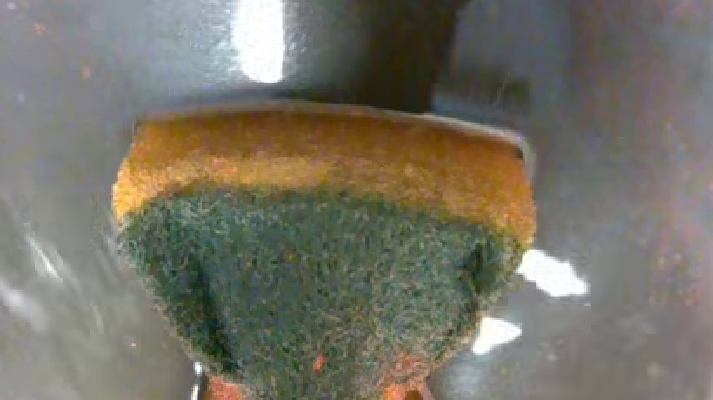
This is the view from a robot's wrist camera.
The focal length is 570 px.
The spot at pixel (18,392) is at a depth of 11 cm.
Along the camera's viewing axis, the small black tray at (661,178) is 9 cm out.
The distance from the camera to the spot at pixel (11,388) is 11 cm.
The actual distance between the small black tray at (661,178) and the spot at pixel (101,33) is close to 9 cm.
The scene depth at the spot at pixel (101,33) is 8 cm.
The camera is separated from the spot at pixel (106,232) by 10 cm.
The range from the camera to the spot at pixel (296,317) is 9 cm.
